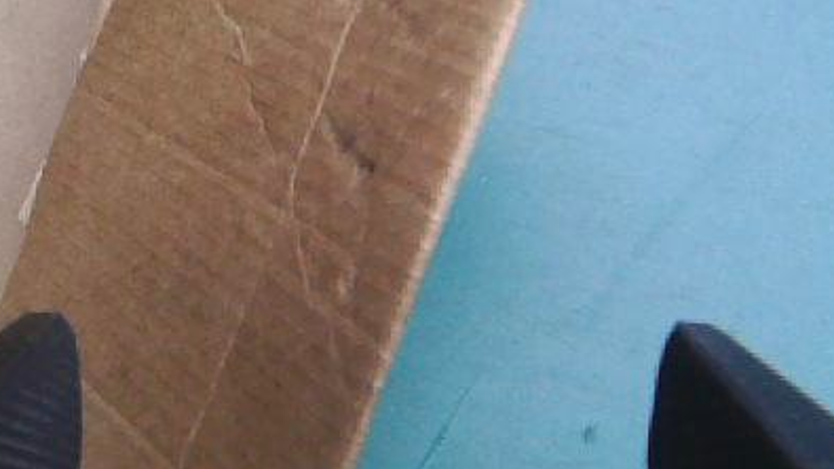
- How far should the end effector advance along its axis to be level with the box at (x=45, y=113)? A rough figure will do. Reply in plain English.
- The gripper's remaining advance to be level with the box is 0.14 metres.
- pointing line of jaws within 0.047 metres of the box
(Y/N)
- N
